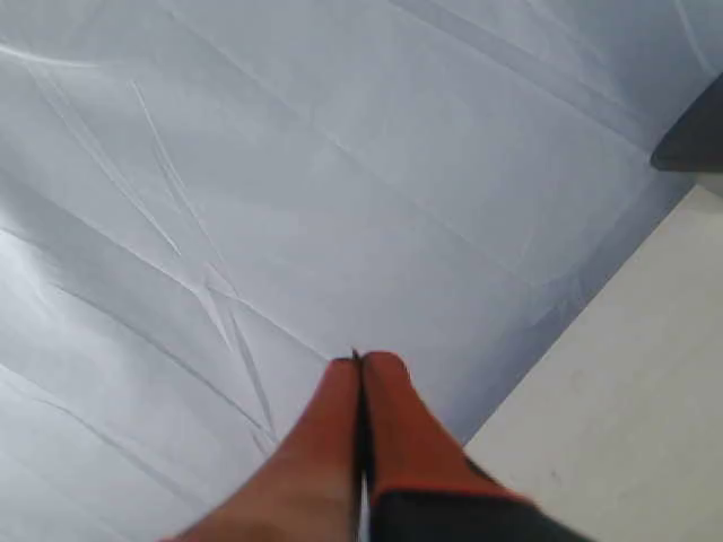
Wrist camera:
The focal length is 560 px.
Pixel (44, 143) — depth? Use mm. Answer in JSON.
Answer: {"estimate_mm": 686}
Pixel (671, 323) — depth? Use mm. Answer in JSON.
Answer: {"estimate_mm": 524}
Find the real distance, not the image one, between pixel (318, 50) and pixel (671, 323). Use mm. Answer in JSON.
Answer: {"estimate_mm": 477}
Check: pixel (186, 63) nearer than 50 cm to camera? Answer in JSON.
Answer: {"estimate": false}
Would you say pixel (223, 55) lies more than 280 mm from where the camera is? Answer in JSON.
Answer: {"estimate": true}
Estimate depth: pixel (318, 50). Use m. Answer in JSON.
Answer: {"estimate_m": 0.661}
